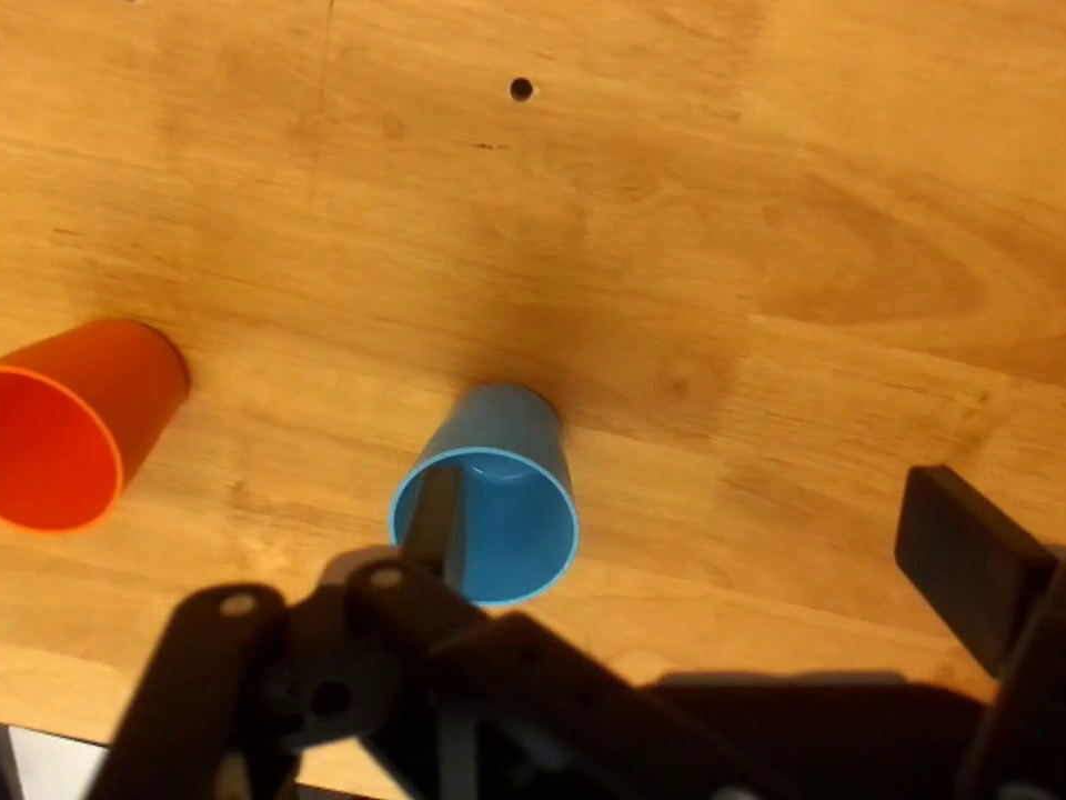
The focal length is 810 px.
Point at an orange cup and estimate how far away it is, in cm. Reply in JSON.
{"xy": [48, 418], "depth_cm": 38.4}
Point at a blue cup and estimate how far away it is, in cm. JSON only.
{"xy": [498, 435], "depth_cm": 31.9}
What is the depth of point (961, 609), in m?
0.140
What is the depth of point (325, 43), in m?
0.331
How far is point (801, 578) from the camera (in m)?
0.432
